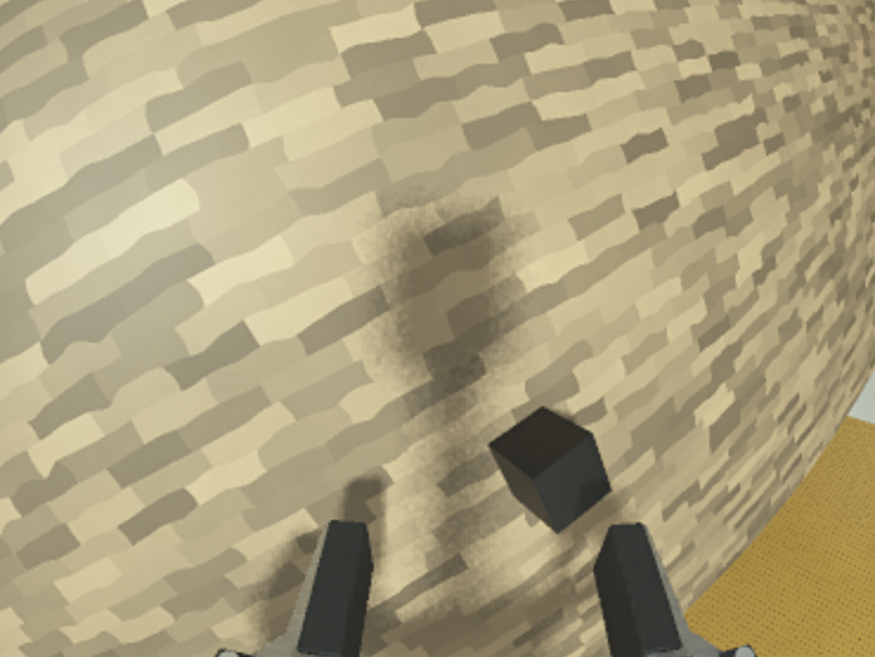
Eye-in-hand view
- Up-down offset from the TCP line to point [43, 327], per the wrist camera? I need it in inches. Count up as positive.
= +2.2
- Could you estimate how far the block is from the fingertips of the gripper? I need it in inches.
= 1.4
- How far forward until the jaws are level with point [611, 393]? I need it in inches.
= 2.9
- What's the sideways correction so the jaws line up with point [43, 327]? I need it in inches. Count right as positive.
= -4.8
